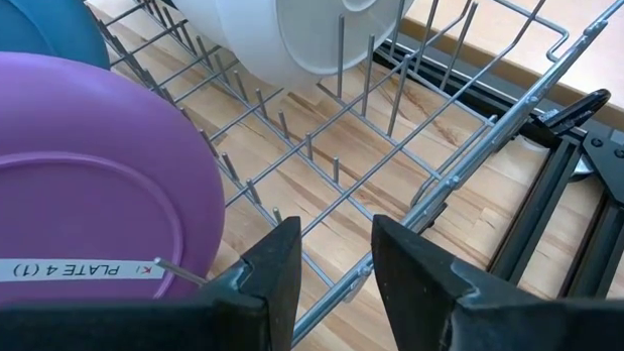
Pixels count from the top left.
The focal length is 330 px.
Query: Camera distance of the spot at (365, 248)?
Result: 299 mm.
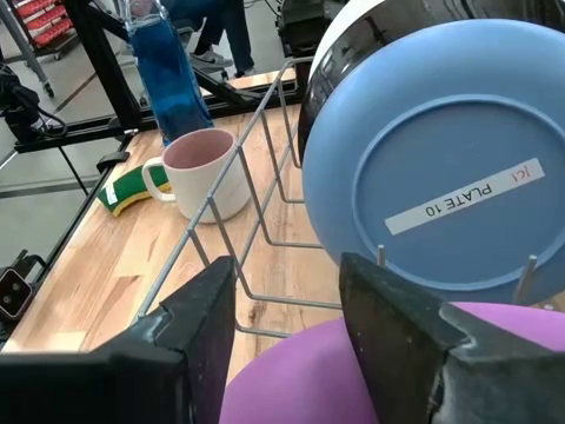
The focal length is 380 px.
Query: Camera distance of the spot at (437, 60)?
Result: 207 mm.
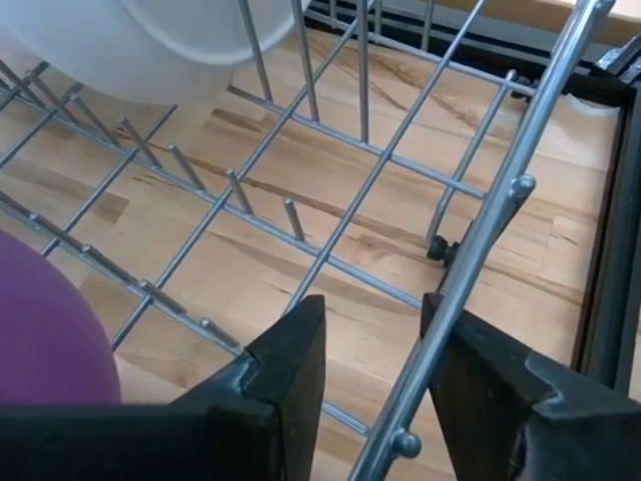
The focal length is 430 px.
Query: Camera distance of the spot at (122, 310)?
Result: 259 mm.
